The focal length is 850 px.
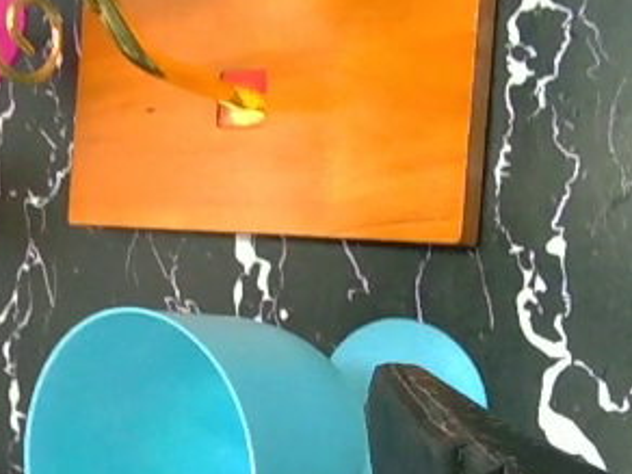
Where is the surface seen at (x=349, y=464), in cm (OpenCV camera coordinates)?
(0.9, 6.3, 23.7)

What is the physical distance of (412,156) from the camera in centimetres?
34.0

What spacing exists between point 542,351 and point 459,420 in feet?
0.752

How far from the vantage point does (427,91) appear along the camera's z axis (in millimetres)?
338

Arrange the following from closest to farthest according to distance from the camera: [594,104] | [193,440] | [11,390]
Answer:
[193,440] < [594,104] < [11,390]

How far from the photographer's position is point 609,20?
0.328 meters

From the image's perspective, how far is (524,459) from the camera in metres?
0.099

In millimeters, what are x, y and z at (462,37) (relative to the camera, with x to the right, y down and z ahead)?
(54, -74, 332)

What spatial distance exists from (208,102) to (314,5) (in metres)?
0.065

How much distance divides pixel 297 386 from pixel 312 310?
15.6cm

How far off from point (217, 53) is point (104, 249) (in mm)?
126

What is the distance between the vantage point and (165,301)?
0.423 meters

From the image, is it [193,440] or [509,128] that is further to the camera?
[509,128]

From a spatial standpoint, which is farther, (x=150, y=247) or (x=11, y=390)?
(x=11, y=390)

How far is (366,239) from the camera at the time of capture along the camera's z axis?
1.144 feet

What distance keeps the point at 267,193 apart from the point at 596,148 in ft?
0.431

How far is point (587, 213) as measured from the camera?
1.071ft

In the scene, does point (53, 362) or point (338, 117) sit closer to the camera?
point (53, 362)

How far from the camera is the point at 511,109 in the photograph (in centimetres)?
34.3

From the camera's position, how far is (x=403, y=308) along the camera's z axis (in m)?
0.359

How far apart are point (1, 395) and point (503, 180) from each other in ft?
1.030

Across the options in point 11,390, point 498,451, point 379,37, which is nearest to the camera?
point 498,451

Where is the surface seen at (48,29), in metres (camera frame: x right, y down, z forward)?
(-0.153, -0.119, 0.477)
